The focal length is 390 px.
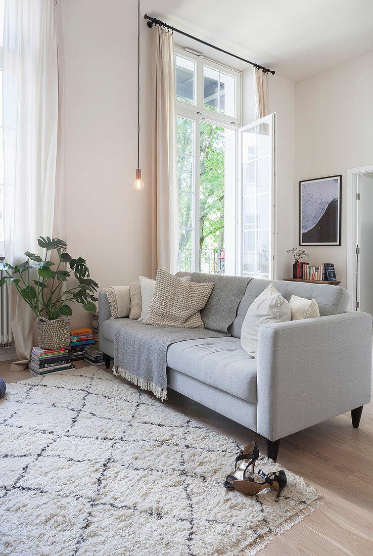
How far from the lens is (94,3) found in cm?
371

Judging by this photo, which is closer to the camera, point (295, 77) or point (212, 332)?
point (212, 332)

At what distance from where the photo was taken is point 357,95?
4.87 meters

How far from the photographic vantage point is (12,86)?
318 centimetres

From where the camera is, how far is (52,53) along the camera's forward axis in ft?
11.0

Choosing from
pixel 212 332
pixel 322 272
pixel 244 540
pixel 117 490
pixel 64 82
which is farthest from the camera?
pixel 322 272

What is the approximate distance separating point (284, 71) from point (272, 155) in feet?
5.14

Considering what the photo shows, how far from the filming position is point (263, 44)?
4.58 meters

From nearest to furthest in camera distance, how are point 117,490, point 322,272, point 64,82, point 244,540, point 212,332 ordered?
point 244,540
point 117,490
point 212,332
point 64,82
point 322,272

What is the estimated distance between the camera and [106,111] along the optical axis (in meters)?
3.87

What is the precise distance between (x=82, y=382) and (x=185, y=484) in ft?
4.87

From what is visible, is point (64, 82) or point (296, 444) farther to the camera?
point (64, 82)

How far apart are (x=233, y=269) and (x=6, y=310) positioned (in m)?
2.95

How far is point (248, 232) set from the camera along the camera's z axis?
505 centimetres

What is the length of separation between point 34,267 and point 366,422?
2.65m

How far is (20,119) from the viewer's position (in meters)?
3.21

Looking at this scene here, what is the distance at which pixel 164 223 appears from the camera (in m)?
4.10

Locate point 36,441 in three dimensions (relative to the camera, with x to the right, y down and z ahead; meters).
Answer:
(-0.76, 0.83, 1.97)

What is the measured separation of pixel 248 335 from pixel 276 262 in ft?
10.1

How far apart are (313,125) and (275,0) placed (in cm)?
198

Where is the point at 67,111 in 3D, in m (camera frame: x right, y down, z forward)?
(-1.11, -1.55, 3.61)

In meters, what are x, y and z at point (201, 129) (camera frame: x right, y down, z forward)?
(0.33, -3.33, 8.67)

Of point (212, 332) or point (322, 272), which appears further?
point (322, 272)
